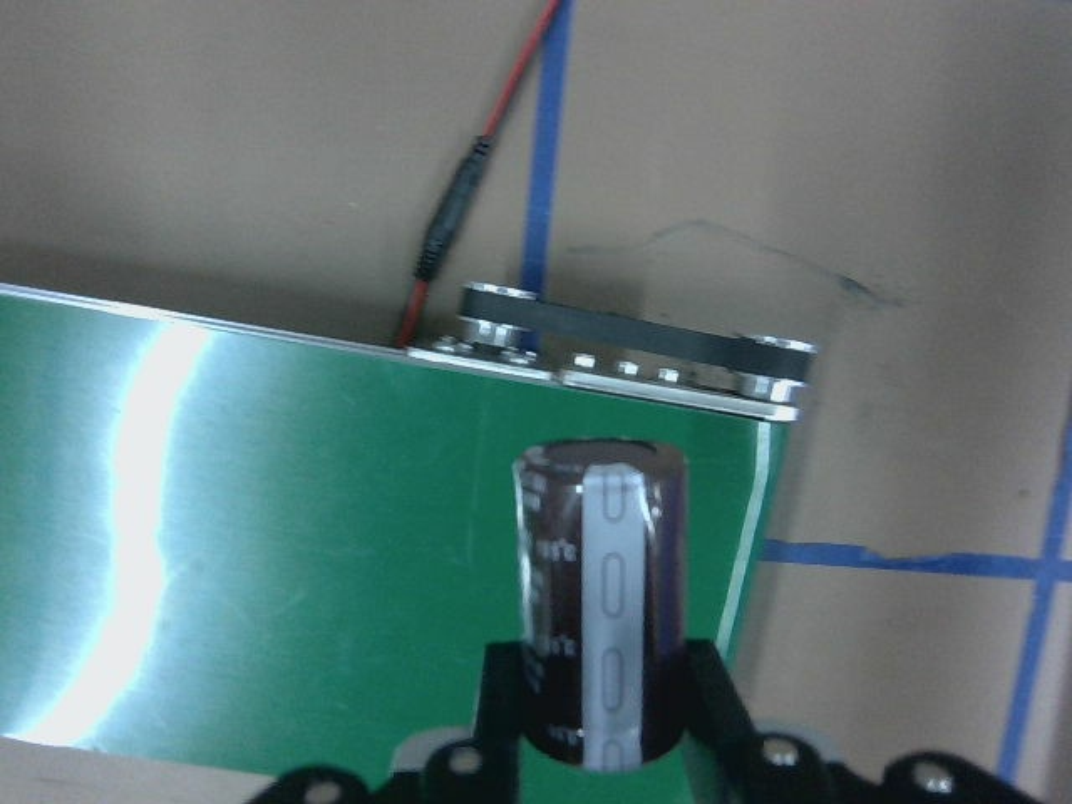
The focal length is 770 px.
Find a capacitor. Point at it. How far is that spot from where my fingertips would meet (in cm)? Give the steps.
Where the fingertips would meet: at (598, 687), depth ≈ 16.0 cm
Capacitor: at (600, 503), depth ≈ 12.4 cm
Forward = object depth - fingertip depth = 12.4 - 16.0 = -3.6 cm
Right of the fingertips ≈ -0.2 cm
Down from the fingertips ≈ -4.3 cm
Total distance = √(forward² + right² + down²) = √((-3.6)² + (-0.2)² + (-4.3)²) = 5.6 cm
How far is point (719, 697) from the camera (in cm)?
12.7
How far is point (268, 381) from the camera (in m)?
0.24
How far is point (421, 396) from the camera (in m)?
0.24
